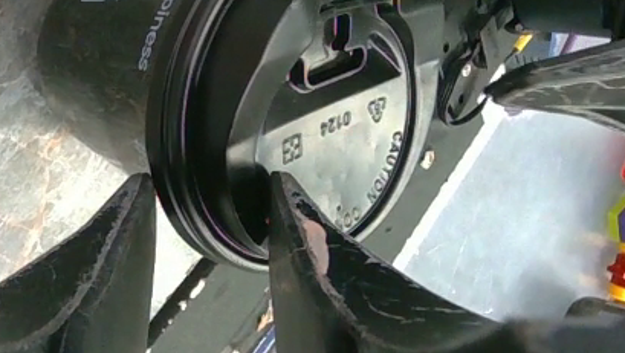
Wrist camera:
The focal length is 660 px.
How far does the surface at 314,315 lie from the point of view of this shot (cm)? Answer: Approximately 7.9 centimetres.
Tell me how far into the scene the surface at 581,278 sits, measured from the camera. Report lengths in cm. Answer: Maybe 68.7 centimetres.
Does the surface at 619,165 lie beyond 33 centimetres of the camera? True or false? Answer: true
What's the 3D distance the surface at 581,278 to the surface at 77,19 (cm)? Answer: Around 61.8 centimetres, point to point.
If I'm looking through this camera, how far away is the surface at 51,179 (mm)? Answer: Approximately 217 millimetres.
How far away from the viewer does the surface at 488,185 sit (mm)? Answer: Looks like 476 millimetres.
